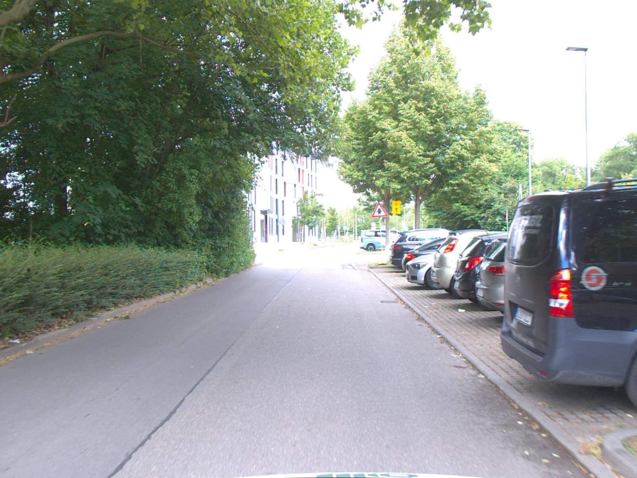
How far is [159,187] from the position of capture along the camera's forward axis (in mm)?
16011

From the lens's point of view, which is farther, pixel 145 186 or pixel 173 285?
pixel 145 186

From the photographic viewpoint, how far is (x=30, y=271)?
29.1 feet

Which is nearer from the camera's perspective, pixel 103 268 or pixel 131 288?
pixel 103 268

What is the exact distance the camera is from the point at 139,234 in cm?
1782

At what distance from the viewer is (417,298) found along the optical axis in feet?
50.3

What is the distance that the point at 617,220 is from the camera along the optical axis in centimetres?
516

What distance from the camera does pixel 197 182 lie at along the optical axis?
16.4m

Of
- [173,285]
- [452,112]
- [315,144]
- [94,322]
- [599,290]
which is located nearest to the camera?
[599,290]

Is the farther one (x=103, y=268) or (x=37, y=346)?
(x=103, y=268)

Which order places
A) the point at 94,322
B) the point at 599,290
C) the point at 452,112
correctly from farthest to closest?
the point at 452,112 > the point at 94,322 > the point at 599,290

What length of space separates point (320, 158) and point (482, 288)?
8811mm

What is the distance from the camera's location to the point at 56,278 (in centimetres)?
919

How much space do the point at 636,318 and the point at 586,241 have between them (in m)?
0.69

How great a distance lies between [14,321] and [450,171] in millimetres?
24120

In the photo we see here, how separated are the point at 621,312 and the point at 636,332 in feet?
0.68

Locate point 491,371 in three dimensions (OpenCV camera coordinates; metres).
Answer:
(1.92, 1.40, 7.09)

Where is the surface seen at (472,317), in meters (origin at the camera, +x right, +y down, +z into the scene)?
(2.80, 1.36, 11.62)

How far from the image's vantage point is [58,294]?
9248 millimetres

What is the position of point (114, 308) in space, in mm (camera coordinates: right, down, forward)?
(-3824, 1233, 12155)

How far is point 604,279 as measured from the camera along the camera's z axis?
5.08 metres

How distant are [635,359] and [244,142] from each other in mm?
13533

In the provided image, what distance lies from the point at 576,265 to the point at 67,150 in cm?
1278
